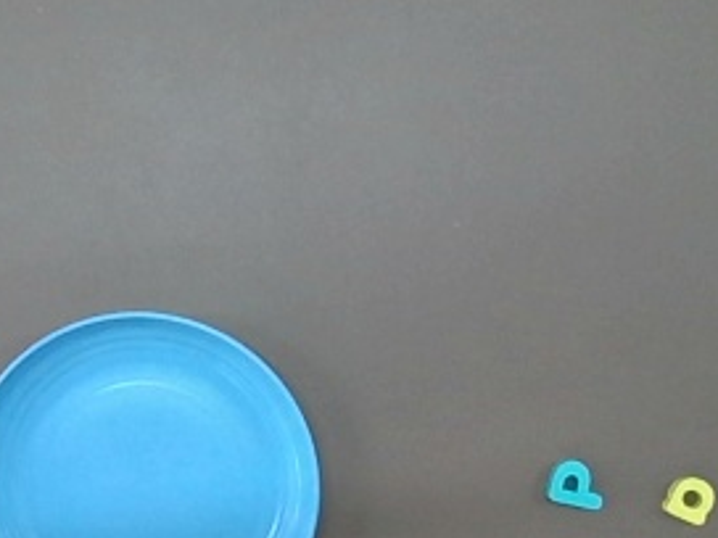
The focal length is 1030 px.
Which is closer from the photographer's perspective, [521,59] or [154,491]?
[154,491]

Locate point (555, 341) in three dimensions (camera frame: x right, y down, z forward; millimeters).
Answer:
(109, 42, 596)

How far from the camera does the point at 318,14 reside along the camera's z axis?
1.921 feet

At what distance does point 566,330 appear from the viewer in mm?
597

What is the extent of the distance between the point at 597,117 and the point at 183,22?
0.775ft

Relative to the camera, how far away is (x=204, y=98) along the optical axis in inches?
22.71

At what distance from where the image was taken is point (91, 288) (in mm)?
566

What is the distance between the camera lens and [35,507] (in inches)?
21.70

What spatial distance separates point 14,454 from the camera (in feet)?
1.801

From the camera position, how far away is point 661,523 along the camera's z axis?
600mm

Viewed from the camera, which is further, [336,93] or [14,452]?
[336,93]

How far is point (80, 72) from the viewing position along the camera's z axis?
56.9 cm

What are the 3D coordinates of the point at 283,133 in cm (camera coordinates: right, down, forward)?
(-4.3, -7.5, 58.1)

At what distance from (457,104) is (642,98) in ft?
0.337

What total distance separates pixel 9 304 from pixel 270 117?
7.10 inches

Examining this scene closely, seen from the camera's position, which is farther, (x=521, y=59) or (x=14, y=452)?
(x=521, y=59)

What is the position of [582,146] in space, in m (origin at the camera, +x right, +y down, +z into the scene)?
(0.122, -0.067, 0.601)

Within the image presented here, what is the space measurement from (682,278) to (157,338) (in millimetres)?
297

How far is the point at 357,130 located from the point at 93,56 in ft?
0.499

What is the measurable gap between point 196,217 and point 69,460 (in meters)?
0.154

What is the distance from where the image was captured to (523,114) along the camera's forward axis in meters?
0.597
